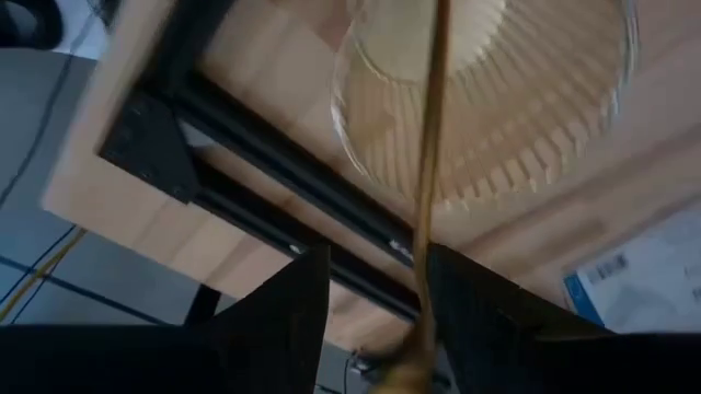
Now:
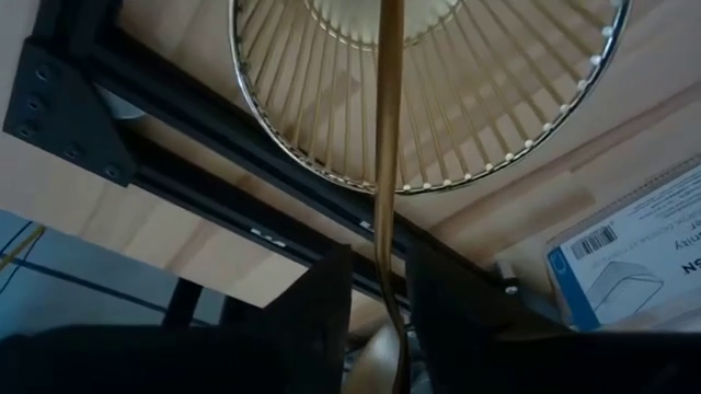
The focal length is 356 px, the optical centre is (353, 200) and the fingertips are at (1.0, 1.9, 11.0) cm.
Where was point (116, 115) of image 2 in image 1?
[189, 143]
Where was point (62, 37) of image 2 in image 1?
[157, 80]
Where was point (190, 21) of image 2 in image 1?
[257, 70]
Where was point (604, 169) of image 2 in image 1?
[616, 200]
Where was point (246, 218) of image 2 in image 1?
[286, 235]
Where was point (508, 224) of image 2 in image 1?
[526, 250]
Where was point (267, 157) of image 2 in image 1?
[312, 180]
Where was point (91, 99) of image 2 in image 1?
[173, 129]
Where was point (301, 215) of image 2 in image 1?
[335, 233]
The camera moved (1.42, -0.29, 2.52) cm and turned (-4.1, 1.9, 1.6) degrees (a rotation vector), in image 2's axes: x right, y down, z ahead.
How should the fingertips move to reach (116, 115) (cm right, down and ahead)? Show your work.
In image 1: (189, 143)
Lens distortion: small
Without the rotation = (189, 143) rotated by (4.1, -1.9, -1.6) degrees = (170, 120)
Parallax in x = 170 − 116 = 54 px
Pixels from centre = 170 − 353 = -183 px
Depth = (focal length × move right − pixels from centre × move ahead) / parallax = (356 × 1.42 − (-183) × 2.52) / 54 = (505.52 − (-461.16)) / 54 = 966.68 / 54 = 17.9 cm
Right of the camera = (x − centre x) × depth / focal length = (116 − 353) × 17.9 / 356 = -11.9 cm
Down from the camera = (y − centre y) × depth / focal length = (115 − 200) × 17.9 / 356 = -4.3 cm
Offset = (right, down, depth) − fingertips = (-11.9, -4.3, 17.9) − (1.0, 1.9, 11.0) = (-12.9, -6.2, 6.9) cm
Between the fingers? no
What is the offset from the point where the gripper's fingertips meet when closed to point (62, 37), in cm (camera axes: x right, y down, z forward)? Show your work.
In image 1: (157, 80)
Lens distortion: small
Without the rotation = (157, 80) rotated by (4.1, -1.9, -1.6) degrees = (132, 54)
Parallax in x = 132 − 62 = 70 px
Pixels from centre = 132 − 353 = -221 px
Depth = (focal length × move right − pixels from centre × move ahead) / parallax = (356 × 1.42 − (-221) × 2.52) / 70 = (505.52 − (-556.92)) / 70 = 1062.44 / 70 = 15.2 cm
Right of the camera ≈ -12.6 cm
Down from the camera ≈ -7.0 cm
Offset = (right, down, depth) − fingertips = (-12.6, -7.0, 15.2) − (1.0, 1.9, 11.0) = (-13.6, -8.9, 4.2) cm
Between the fingers? no
